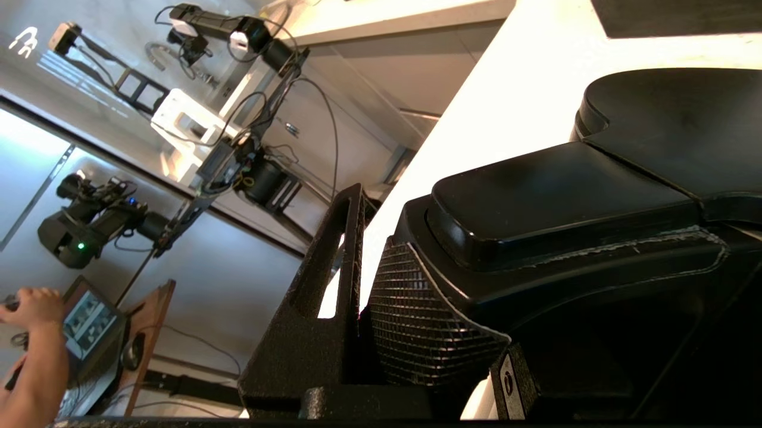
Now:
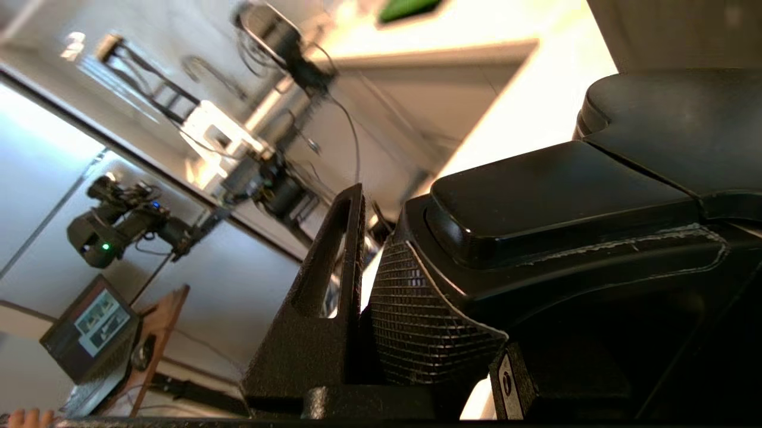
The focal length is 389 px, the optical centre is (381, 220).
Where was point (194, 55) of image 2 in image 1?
[158, 42]
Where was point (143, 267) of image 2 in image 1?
[125, 265]
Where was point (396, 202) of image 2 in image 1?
[378, 183]
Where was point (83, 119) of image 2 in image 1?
[44, 115]
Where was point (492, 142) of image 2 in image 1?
[470, 106]
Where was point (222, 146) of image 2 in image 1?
[197, 136]
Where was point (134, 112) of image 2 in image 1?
[101, 107]
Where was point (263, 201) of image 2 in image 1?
[243, 189]
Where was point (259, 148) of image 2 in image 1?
[234, 134]
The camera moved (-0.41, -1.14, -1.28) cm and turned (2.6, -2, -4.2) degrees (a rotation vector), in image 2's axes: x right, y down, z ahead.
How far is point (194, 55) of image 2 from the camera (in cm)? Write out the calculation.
Match in image 1: (158, 42)
Lens distortion: small
With the camera's turn undone = (158, 42) rotated by (-2.6, 2, 4.2) degrees = (192, 51)
Shift in y = 51 − 55 = -4 px, too small to triangulate
Estimated depth ≈ 171.8 cm
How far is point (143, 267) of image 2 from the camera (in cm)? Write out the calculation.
Match in image 1: (125, 265)
Lens distortion: small
With the camera's turn undone = (125, 265) rotated by (-2.6, 2, 4.2) degrees = (140, 264)
Shift in x = 140 − 143 = -3 px, too small to triangulate
Estimated depth ≈ 139.7 cm
